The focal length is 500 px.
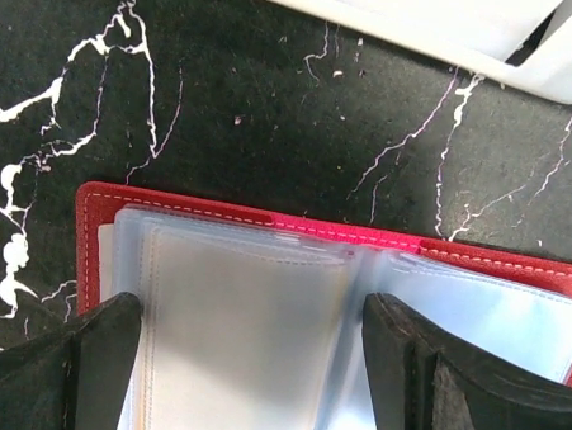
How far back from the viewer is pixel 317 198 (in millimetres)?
143

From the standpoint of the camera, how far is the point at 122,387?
0.127 m

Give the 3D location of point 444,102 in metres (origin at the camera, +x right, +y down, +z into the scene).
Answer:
(0.041, -0.029, 0.130)

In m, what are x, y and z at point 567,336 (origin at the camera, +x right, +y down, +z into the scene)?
(0.080, 0.035, 0.141)

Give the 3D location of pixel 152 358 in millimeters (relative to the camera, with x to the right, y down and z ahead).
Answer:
(-41, 44, 151)

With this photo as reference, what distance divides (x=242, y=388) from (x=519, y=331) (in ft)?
0.275

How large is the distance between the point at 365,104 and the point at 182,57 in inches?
1.96

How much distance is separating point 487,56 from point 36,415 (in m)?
0.100

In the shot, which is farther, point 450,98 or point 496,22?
point 450,98

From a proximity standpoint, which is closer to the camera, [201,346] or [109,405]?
[109,405]

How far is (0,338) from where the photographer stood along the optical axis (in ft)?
0.572

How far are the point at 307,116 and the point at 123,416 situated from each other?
115 millimetres

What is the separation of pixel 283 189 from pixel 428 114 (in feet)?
0.143

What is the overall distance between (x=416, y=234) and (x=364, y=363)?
4.4 centimetres

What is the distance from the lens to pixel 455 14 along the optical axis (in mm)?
88

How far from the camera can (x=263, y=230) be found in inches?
5.71

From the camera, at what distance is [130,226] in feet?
0.464

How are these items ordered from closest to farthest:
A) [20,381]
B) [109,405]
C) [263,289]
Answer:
[20,381] < [109,405] < [263,289]

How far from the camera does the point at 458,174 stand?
137 mm

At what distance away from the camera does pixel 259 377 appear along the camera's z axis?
0.494 ft

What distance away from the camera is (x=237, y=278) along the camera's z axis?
0.140m

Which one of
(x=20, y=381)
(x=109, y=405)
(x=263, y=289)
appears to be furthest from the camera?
(x=263, y=289)

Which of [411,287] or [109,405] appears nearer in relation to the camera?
[109,405]
